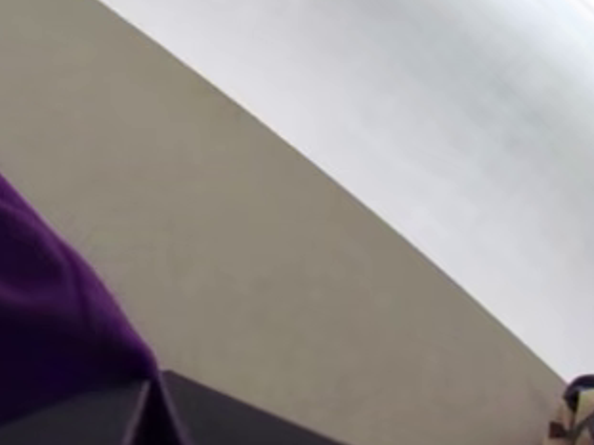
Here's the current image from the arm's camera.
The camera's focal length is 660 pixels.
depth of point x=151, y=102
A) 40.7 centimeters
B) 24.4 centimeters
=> A) 40.7 centimeters
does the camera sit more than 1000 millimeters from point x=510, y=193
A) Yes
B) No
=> B) No
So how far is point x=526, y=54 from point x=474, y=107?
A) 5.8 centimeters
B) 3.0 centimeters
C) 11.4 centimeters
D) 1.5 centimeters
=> A) 5.8 centimeters
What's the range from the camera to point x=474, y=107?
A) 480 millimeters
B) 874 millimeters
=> A) 480 millimeters
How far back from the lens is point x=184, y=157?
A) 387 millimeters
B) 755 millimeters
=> A) 387 millimeters
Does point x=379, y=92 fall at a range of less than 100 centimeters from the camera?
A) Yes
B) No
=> A) Yes
